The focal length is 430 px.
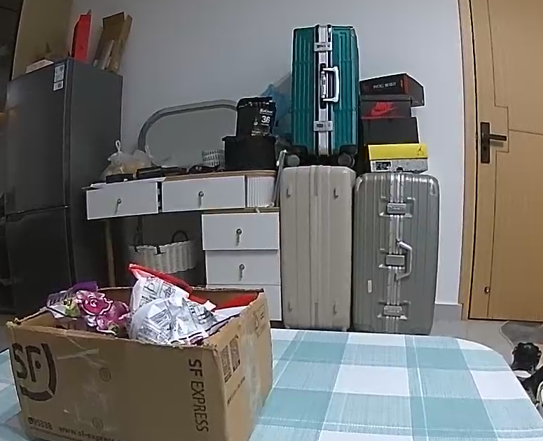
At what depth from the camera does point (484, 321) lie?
205.0cm

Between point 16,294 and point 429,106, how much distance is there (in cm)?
249.4

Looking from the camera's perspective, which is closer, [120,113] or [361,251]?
[361,251]

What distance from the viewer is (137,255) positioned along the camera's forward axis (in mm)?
2021

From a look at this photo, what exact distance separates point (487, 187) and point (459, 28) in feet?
3.006

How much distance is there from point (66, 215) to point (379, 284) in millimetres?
1535

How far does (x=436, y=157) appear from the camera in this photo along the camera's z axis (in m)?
2.130

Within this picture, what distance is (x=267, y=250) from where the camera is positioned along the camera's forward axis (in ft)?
6.240

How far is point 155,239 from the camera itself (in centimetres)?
225.3

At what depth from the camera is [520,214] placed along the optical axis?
202.5 cm

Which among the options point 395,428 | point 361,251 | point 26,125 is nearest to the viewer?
point 395,428

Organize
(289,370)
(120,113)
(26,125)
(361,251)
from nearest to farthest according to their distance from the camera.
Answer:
(289,370) → (361,251) → (26,125) → (120,113)

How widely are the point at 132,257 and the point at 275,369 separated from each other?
1.734 m

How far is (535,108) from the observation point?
197.9cm

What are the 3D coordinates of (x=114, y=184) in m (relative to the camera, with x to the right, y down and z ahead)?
(-0.748, -0.202, 1.979)

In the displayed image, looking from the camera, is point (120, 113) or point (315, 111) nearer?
point (315, 111)

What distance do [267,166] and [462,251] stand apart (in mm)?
1102

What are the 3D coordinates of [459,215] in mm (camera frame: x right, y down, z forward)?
(975, -61, 2122)

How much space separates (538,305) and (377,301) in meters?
1.035

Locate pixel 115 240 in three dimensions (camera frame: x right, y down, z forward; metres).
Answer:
(-0.817, 0.072, 2.162)

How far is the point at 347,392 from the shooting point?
39.3 centimetres

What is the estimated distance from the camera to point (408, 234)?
5.679 ft

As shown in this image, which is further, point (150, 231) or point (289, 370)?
point (150, 231)
